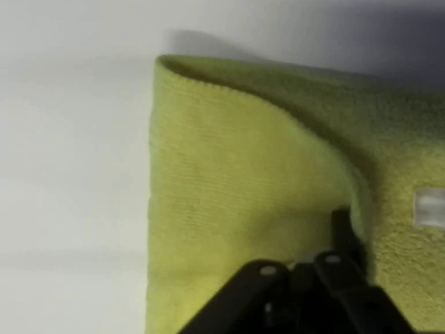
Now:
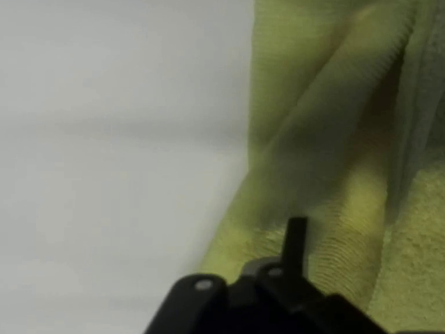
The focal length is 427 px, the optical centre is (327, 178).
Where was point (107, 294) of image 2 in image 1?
out of view
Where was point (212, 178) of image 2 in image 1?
out of view
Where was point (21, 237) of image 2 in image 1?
out of view
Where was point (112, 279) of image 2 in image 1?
out of view
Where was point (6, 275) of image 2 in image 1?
out of view
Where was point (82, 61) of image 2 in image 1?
out of view
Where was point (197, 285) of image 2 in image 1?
on the gripper
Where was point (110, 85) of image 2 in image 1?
out of view
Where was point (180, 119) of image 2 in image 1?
out of view
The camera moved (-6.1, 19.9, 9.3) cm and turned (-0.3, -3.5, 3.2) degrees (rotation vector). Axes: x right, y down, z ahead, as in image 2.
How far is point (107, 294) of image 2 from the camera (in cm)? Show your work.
Match in image 1: out of view, so can't triangulate
Depth by eye ≈ 21.8 cm
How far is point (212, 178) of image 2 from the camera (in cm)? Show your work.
Match in image 1: out of view, so can't triangulate
Depth by eye ≈ 18.5 cm
